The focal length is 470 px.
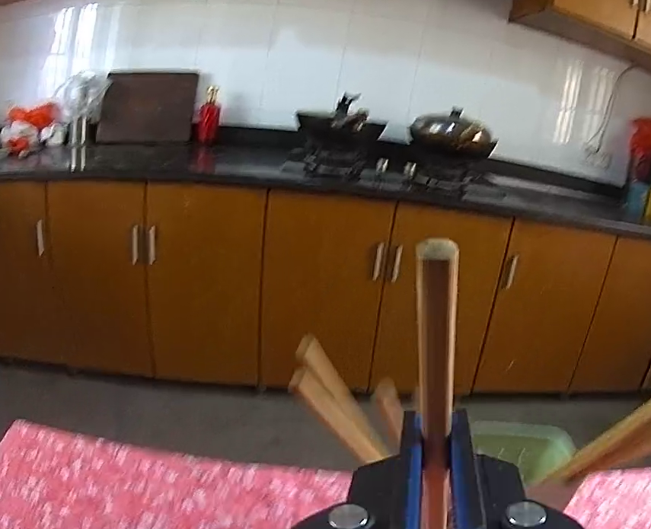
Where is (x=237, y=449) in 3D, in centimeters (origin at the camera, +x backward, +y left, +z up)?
(-128.9, 28.0, -52.9)

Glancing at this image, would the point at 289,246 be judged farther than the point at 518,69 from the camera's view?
No

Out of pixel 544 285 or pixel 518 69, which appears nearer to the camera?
pixel 544 285

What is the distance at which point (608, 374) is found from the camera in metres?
1.530

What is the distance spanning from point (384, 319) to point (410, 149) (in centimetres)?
64.3

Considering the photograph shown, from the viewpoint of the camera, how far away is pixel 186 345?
145.2cm

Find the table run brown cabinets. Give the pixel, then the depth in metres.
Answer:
(209, 286), 1.383 metres

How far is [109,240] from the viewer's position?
1.324 meters

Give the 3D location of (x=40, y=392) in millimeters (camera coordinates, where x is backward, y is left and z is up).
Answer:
(-1382, 1030, -399)

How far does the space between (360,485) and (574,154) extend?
207.2 cm

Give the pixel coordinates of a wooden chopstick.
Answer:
[437, 332]

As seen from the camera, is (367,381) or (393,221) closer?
(393,221)

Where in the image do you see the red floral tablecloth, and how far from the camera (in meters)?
[132, 522], 0.350 meters

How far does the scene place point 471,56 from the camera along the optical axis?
166.8 centimetres

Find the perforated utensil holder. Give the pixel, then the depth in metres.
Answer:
(517, 434), 0.307 metres

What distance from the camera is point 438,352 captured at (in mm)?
92

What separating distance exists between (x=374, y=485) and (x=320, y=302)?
1.325 meters

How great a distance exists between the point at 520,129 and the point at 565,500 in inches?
70.10

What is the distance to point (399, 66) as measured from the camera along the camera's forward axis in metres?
1.682

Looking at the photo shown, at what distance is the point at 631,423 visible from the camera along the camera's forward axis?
0.736ft

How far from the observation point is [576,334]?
146.6 cm
